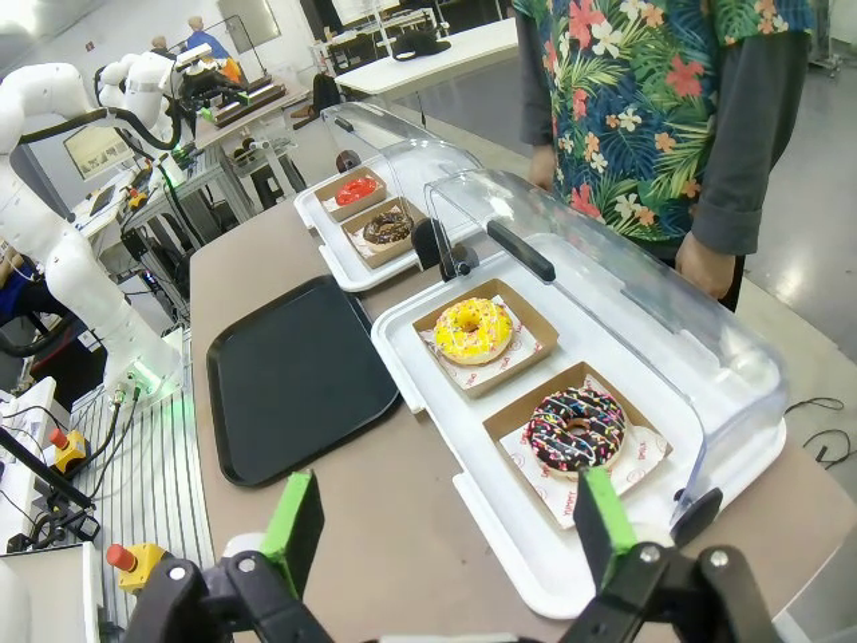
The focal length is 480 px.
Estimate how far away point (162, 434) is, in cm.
88.7
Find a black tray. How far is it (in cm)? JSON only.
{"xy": [299, 378], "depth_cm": 65.3}
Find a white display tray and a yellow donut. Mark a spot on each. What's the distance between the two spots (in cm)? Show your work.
White display tray: pixel (542, 561), depth ≈ 38.3 cm
Yellow donut: pixel (474, 328), depth ≈ 58.6 cm
Gap in the image plane ≈ 21.0 cm
Depth gap = 58.6 - 38.3 = 20.3 cm
Distance = √(gap in the image plane² + depth gap²) = √(21.0² + 20.3²) = 29.2 cm
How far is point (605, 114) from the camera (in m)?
0.563
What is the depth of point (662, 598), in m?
0.100
